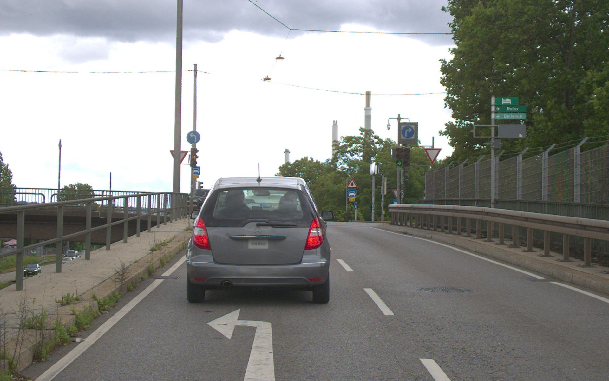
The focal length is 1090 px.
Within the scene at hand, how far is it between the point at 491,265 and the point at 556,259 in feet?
3.95

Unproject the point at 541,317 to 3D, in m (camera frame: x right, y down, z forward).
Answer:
(2.75, 1.49, 12.48)

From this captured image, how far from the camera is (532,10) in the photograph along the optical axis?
3043 cm

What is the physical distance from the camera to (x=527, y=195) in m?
27.0

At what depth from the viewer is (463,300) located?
46.5ft

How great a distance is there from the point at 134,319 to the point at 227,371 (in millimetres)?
3327

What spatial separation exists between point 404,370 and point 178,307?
181 inches

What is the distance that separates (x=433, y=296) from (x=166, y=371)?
656 centimetres

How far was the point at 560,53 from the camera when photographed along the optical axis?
3168cm

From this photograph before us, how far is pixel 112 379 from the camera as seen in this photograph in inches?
329

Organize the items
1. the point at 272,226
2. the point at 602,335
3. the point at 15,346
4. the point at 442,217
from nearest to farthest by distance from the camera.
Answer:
the point at 15,346 → the point at 602,335 → the point at 272,226 → the point at 442,217

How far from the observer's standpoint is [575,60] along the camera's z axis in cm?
3168

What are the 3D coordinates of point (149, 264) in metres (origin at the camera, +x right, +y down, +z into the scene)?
(-2.46, 1.24, 17.49)

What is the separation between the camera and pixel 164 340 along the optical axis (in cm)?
1039

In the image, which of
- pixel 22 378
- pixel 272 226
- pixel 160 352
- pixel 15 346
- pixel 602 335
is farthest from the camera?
pixel 272 226

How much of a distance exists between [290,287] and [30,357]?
442cm

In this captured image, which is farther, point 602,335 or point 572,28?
point 572,28

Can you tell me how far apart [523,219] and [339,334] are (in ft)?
43.1

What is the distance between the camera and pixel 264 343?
1015 cm

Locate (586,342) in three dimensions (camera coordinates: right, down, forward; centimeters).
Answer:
(276, 150, 1054)

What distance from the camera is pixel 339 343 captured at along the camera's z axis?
1014 cm

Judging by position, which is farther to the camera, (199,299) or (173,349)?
(199,299)

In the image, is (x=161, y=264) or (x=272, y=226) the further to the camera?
(x=161, y=264)
